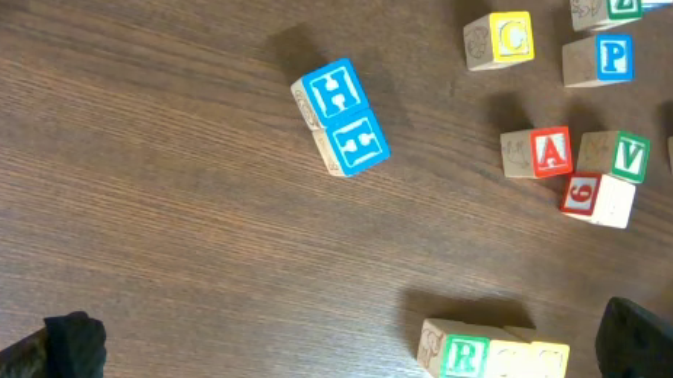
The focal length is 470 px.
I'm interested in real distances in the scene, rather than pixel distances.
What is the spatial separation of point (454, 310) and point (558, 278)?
0.286 ft

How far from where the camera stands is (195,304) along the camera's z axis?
0.272 m

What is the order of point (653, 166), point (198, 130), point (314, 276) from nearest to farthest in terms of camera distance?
point (198, 130) → point (314, 276) → point (653, 166)

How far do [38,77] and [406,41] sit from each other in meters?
0.213

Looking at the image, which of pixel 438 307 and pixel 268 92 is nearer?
pixel 268 92

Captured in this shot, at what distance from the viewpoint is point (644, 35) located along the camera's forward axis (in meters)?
0.359

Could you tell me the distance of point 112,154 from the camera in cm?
25.5

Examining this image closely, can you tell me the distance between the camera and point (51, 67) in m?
0.245

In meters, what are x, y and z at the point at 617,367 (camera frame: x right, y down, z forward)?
(0.052, 0.033, 0.088)

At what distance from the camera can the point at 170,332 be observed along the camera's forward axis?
26.9cm

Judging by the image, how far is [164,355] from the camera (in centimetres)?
26.8

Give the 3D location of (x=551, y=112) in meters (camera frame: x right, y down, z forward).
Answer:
(0.154, -0.055, 0.336)

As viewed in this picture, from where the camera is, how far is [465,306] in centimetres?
32.2

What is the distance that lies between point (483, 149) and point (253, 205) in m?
0.159

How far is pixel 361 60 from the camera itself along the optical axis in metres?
0.294

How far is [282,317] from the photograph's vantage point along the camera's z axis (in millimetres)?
287

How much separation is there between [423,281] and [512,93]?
0.470 ft

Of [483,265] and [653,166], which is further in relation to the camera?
[653,166]

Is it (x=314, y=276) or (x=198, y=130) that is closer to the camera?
(x=198, y=130)

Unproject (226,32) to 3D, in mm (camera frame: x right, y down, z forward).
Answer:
(-64, -90, 269)

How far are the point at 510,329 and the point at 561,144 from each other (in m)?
0.129

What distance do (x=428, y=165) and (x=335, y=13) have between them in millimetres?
113

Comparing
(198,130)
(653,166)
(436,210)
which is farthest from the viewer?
(653,166)
